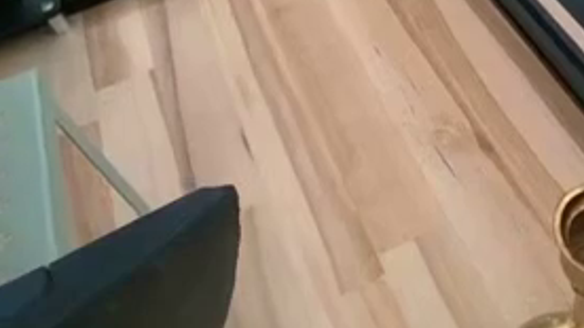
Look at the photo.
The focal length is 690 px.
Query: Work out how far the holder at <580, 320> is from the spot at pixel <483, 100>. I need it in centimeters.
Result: That's roughly 20.2 centimeters.
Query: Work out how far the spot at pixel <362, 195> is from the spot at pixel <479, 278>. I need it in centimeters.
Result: That's roughly 9.0 centimeters.
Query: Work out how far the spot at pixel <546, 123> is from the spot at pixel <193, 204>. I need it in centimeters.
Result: That's roughly 35.9 centimeters.
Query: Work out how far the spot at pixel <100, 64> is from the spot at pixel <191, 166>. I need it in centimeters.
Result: That's roughly 14.1 centimeters.
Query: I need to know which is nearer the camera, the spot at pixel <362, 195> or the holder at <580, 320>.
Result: It looks like the holder at <580, 320> is nearer.
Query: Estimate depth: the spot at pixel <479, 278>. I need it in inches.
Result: Close to 14.6 inches.
